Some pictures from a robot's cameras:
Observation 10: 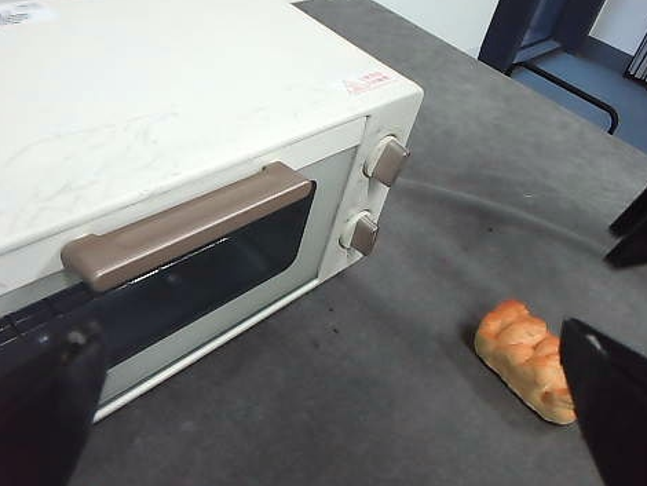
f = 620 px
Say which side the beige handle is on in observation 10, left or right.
Left.
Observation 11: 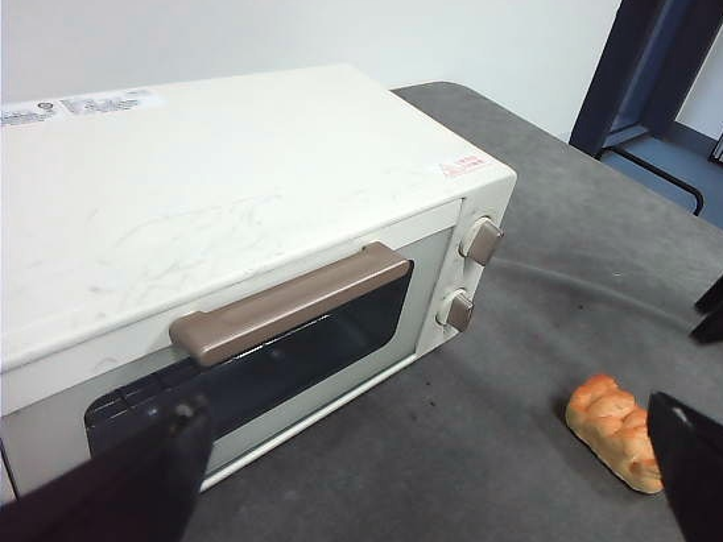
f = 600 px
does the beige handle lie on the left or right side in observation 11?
Left.
